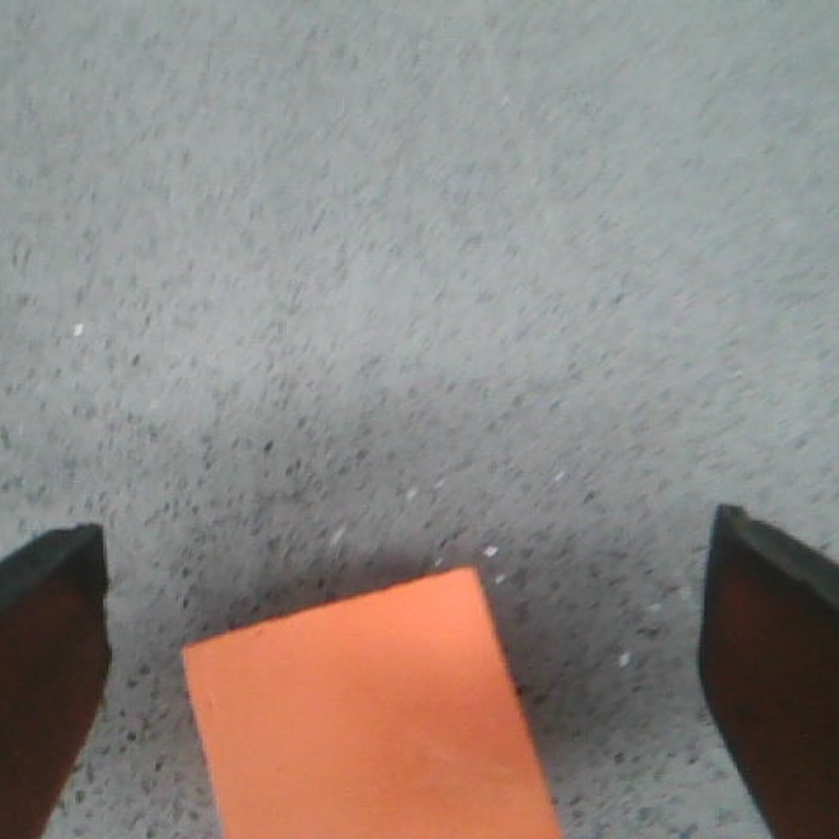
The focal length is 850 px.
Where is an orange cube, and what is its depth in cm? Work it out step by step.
Pixel: (360, 717)
Endpoints: (214, 783), (516, 701)
Apparent span = √((516 - 214)² + (783 - 701)²) = 313 px
Physical span ≈ 5.7 cm
Depth = focal length · physical span / apparent span = 850 · 5.7 / 313 = 15.5 cm
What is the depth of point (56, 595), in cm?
8.7
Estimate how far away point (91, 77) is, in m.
0.290
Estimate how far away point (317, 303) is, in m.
0.266
